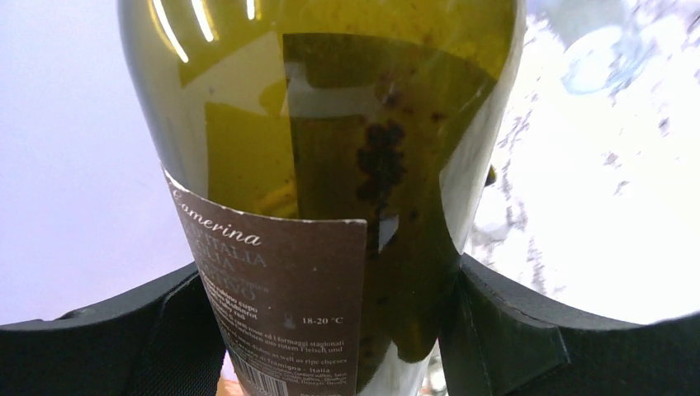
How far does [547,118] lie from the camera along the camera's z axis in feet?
1.582

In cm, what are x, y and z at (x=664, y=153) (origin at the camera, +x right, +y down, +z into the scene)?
(31.4, -5.0, 35.7)

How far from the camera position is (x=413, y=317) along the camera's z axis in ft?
0.285

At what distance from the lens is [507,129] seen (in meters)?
0.525

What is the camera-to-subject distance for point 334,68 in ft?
0.163

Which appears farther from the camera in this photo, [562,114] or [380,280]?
[562,114]

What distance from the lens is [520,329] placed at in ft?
0.231

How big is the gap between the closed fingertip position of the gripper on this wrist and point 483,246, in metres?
0.350

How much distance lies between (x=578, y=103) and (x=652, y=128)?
100mm

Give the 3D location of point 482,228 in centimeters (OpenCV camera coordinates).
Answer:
(16.8, 3.4, 46.5)

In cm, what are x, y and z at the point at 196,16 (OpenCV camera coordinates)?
(-2.2, -2.6, 4.9)

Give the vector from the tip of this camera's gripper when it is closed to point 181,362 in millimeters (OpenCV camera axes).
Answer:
(-38, 23, -57)

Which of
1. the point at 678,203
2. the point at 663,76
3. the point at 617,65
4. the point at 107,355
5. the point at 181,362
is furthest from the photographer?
the point at 617,65

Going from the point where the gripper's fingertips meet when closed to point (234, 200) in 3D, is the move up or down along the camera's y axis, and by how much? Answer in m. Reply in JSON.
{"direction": "up", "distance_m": 0.019}

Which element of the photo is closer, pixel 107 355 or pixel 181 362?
pixel 107 355

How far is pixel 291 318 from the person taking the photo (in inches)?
2.84

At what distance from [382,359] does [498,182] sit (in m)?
0.445

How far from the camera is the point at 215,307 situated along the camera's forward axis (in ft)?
0.287

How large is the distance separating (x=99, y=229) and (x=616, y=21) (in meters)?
0.796

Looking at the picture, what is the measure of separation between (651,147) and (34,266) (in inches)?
30.13

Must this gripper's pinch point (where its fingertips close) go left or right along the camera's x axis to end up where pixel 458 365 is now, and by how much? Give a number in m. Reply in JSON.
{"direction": "right", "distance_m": 0.040}

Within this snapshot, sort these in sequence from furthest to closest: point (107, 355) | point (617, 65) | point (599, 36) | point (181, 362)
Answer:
point (599, 36) > point (617, 65) > point (181, 362) > point (107, 355)

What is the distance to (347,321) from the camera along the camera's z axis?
74 millimetres

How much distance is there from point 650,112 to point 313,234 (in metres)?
0.478

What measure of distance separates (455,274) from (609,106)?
451 millimetres

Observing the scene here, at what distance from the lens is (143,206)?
0.566m

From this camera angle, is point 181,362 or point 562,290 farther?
point 562,290
